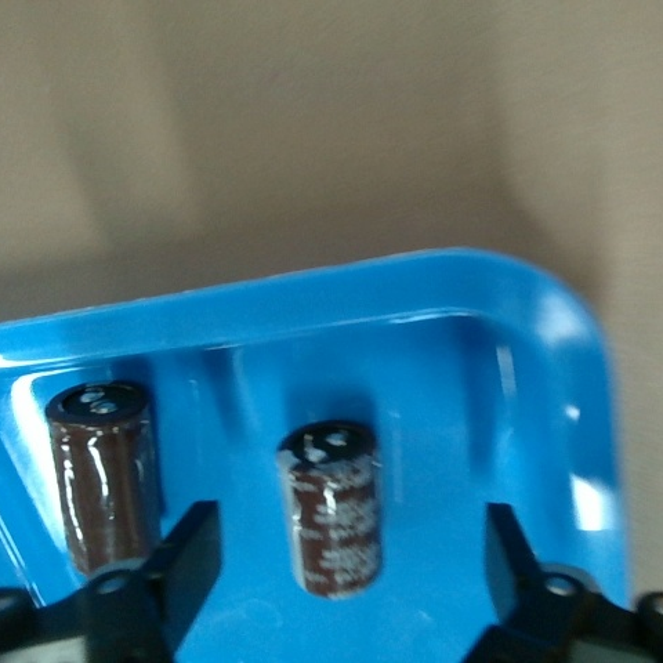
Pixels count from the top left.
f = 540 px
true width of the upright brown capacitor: 28 mm
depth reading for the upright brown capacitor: 156 mm
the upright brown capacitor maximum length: 54 mm
